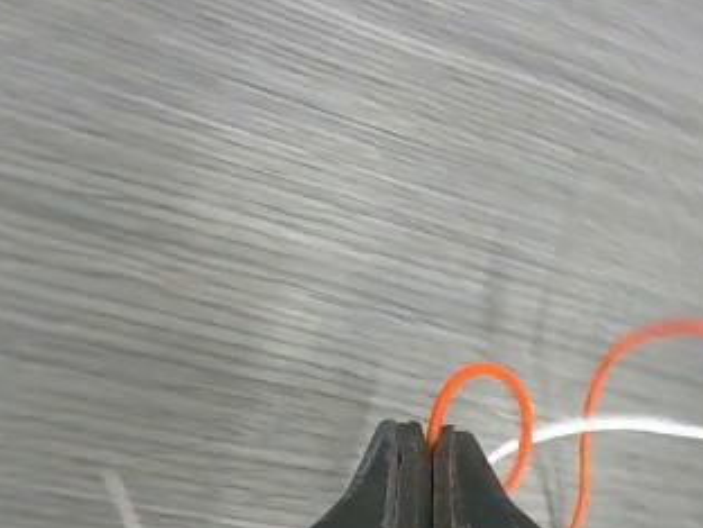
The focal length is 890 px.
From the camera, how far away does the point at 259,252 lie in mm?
201

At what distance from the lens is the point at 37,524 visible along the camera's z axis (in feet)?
0.622

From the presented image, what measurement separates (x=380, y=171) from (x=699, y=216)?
8.6cm

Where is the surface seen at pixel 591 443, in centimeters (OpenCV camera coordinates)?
(6.1, 4.6, 21.7)

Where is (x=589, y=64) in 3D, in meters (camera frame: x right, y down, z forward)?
(0.059, -0.049, 0.219)

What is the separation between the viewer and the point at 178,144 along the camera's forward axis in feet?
0.648

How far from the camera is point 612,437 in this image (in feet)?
0.716

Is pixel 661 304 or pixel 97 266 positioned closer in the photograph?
pixel 97 266

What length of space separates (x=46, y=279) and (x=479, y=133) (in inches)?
4.02

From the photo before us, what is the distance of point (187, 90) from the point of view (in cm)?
19.8

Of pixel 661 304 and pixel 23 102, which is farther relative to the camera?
pixel 661 304

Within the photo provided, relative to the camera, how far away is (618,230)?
22.0 centimetres

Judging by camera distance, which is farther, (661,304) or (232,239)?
(661,304)

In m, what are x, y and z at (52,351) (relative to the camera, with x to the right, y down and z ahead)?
(-0.062, 0.019, 0.191)

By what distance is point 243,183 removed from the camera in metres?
0.200

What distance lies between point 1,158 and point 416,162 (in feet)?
0.290

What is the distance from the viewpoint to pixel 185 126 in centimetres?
19.8

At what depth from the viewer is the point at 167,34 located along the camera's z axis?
0.649 feet

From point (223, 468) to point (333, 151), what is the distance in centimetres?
7.5

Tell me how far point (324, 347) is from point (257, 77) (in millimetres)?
61

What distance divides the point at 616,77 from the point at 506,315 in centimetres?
6.6
